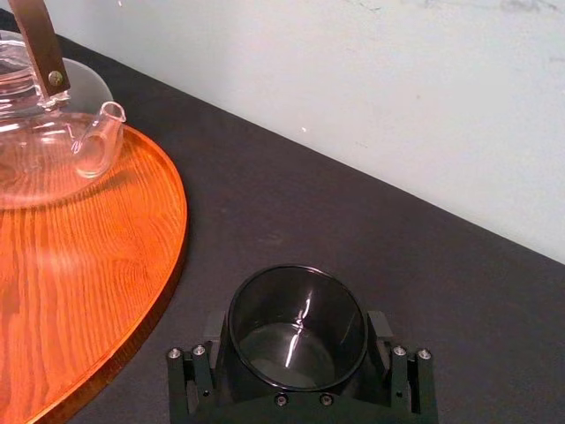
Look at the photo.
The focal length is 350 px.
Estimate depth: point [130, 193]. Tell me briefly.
From the lens, point [130, 193] is about 29.3 cm away.
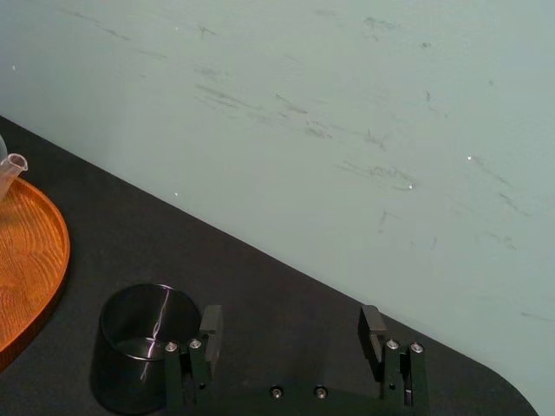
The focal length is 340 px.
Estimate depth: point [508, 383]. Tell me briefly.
From the lens, point [508, 383] is about 40.0 cm away.
